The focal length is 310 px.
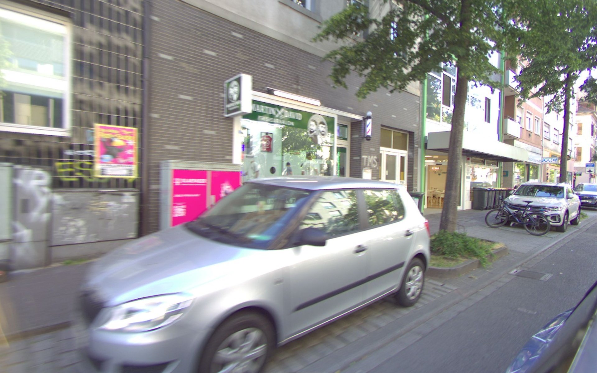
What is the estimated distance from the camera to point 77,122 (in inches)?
191

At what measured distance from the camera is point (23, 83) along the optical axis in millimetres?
4644

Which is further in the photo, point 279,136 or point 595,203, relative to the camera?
point 595,203

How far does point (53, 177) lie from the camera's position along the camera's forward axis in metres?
4.67

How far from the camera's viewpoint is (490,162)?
17114mm

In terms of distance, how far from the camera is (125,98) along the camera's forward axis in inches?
208

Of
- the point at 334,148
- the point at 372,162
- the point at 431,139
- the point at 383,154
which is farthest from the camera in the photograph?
the point at 431,139

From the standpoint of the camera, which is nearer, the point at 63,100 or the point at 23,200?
the point at 23,200

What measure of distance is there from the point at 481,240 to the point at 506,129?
14550mm

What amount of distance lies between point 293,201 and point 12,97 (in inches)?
186

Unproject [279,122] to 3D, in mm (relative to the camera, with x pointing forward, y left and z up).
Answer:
(7445, 356, 1417)

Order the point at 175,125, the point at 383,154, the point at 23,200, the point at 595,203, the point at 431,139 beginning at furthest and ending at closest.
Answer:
the point at 595,203 → the point at 431,139 → the point at 383,154 → the point at 175,125 → the point at 23,200

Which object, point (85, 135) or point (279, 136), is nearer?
point (85, 135)

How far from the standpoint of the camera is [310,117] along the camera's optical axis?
8080 millimetres

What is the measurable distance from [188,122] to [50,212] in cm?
266

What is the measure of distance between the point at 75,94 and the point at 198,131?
6.66 feet

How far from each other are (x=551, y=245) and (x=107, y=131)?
10.0 metres

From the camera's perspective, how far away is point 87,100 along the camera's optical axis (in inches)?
193

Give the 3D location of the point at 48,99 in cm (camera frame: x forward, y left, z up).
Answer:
(479, 382, 125)

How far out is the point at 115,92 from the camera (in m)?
5.17

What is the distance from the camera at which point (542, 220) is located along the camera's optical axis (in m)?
9.12

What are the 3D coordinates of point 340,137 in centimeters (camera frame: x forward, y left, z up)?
(958, -144, 137)

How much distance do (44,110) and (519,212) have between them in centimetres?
1181
